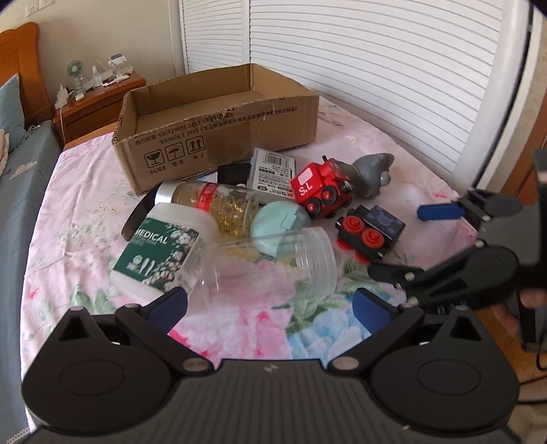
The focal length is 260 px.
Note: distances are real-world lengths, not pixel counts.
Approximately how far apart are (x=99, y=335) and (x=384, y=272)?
190 mm

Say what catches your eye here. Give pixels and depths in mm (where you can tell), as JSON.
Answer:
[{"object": "open cardboard box", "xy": [219, 130], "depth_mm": 262}, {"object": "clear plastic jar", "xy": [267, 270]}, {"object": "nightstand", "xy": [99, 99], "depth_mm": 818}, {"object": "capsule bottle", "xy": [212, 202], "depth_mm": 206}, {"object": "teal egg-shaped case", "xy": [280, 225], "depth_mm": 215}, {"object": "green medical swab box", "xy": [157, 249], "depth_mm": 173}]

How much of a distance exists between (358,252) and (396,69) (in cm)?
44.2

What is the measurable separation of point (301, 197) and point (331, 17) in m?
0.525

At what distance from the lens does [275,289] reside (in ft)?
0.653

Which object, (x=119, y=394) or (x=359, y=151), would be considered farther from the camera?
(x=359, y=151)

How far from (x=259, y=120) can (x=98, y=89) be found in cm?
116.0

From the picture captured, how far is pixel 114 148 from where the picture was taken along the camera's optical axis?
21.7 centimetres

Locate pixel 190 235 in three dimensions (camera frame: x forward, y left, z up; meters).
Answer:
(0.182, 0.059, -0.005)

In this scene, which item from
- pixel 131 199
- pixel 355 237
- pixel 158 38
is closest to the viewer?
pixel 355 237

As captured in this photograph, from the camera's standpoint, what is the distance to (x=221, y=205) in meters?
0.207

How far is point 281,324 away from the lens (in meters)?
0.179

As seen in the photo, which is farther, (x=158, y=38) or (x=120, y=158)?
(x=158, y=38)

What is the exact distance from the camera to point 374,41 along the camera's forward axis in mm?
398

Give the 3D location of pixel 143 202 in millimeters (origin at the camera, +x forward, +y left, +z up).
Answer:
(250, 137, 29)

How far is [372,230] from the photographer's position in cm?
20.0

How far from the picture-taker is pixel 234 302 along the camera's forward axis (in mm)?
191

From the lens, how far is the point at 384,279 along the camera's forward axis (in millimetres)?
187
